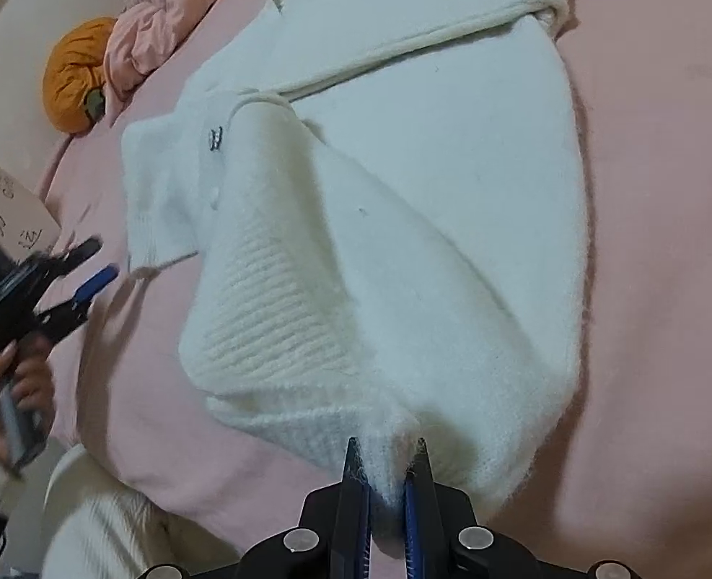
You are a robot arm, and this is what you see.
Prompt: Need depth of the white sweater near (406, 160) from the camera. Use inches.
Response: 7.7 in

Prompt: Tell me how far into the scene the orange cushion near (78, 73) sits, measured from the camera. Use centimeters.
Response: 84.0 cm

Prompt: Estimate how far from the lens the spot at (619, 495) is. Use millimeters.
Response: 110 mm

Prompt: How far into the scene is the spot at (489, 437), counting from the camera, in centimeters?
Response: 11.2 cm

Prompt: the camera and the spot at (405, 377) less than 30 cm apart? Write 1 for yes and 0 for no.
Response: 1

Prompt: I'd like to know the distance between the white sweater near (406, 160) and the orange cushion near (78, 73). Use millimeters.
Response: 1073 mm

